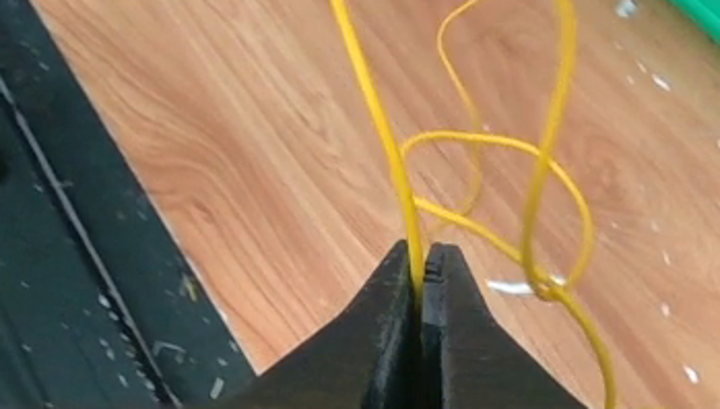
What's the distance from my viewpoint to the surface at <184, 368>? 15.4in.
How far is the surface at <211, 379> away from the surface at <586, 3>? 9.2in.
Please determine how far apart the surface at <421, 54> and the surface at <285, 139> are. 2.9in.
I'd like the distance from the camera to the surface at <421, 54>. 16.1in.
If you stretched a string from the surface at <184, 368> straight to the surface at <366, 253>, how long would it be? 3.6in.
Judge whether the surface at <366, 253> lies more than 20in away from the camera. Write 1 for yes and 0 for no. 0
